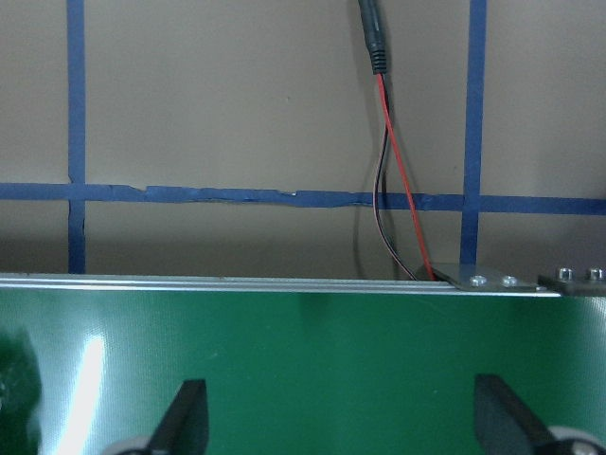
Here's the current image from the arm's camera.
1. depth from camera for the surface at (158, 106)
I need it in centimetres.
25.8
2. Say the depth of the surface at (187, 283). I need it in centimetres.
19.9
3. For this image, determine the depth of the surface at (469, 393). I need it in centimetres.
20.1
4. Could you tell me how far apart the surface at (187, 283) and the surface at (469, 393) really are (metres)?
0.138
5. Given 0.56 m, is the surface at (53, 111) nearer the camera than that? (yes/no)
Yes
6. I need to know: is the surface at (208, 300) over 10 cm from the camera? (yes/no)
Yes
